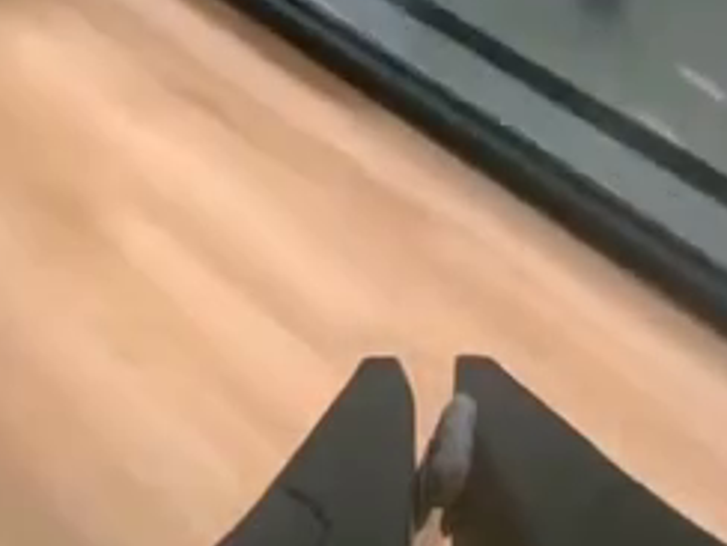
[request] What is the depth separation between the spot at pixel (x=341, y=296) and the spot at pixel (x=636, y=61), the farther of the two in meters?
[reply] 1.539
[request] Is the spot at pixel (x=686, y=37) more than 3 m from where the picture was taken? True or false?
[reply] False.
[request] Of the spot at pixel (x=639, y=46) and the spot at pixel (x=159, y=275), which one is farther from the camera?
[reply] spot at pixel (x=639, y=46)
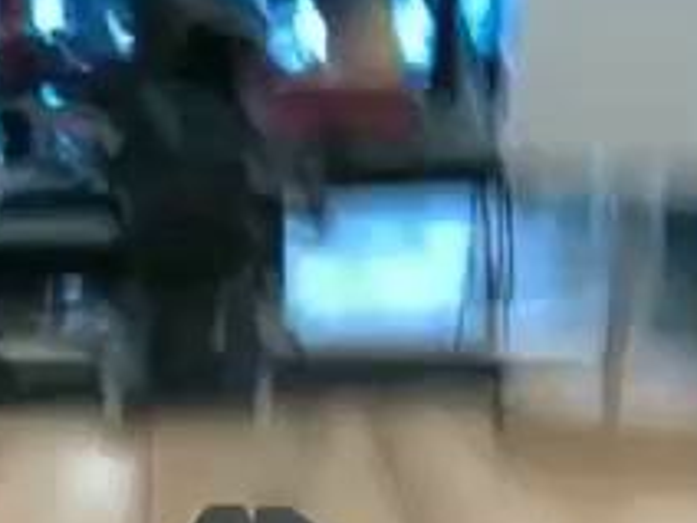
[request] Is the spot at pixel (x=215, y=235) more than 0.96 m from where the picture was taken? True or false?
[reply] False.
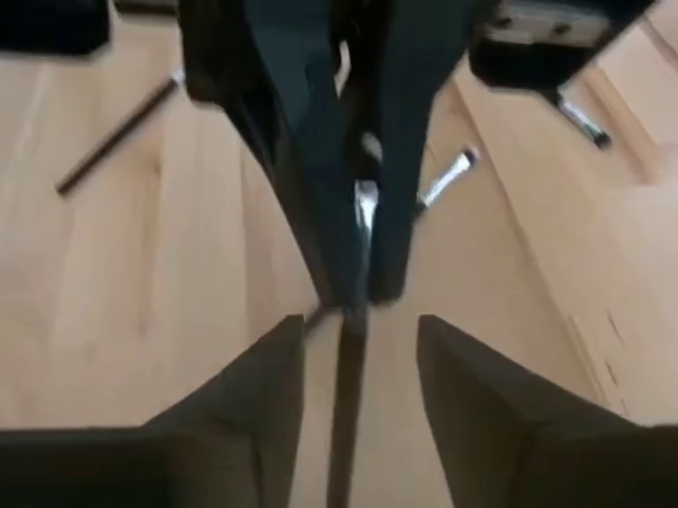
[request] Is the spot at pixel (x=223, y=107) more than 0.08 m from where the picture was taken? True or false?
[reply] True.
